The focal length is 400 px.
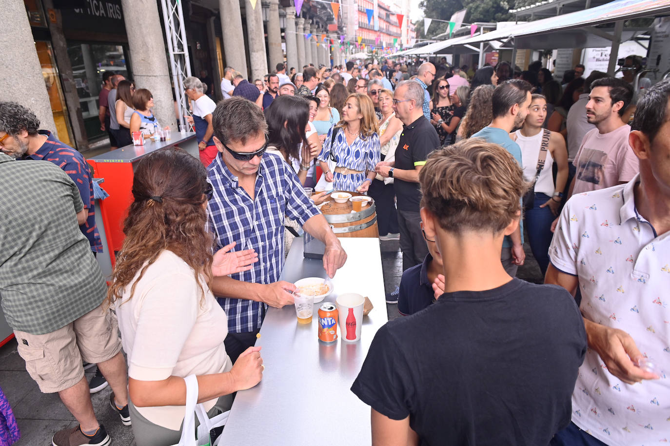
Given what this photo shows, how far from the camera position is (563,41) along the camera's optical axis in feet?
31.4

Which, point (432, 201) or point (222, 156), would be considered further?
point (222, 156)

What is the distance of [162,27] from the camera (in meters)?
15.3

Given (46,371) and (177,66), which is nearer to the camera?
(46,371)

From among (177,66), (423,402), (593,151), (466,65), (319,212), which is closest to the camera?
(423,402)

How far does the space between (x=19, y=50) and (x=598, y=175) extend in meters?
5.54

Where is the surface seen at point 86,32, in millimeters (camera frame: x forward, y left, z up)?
(10492, 6552, 5009)

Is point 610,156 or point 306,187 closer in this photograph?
point 610,156

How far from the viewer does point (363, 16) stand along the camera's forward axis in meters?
76.7

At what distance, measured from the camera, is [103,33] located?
11375 mm

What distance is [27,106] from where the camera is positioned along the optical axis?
4.21 m

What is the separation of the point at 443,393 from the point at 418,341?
0.14 m

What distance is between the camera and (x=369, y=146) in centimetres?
461

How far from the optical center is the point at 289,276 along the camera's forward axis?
2.46 meters

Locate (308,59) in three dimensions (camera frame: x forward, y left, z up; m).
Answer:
(32.44, 2.17, 13.30)

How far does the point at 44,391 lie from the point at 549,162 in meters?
4.13

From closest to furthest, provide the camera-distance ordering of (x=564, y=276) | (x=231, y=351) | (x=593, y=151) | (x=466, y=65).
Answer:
1. (x=564, y=276)
2. (x=231, y=351)
3. (x=593, y=151)
4. (x=466, y=65)

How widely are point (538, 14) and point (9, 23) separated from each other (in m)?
13.6

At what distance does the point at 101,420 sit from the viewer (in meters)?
2.75

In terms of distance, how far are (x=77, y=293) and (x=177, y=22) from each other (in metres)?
17.7

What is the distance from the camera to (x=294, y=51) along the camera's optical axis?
2375cm

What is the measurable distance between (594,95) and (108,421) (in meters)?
4.41

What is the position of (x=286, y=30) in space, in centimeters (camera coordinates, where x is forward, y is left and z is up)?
(2244, 274, 1085)
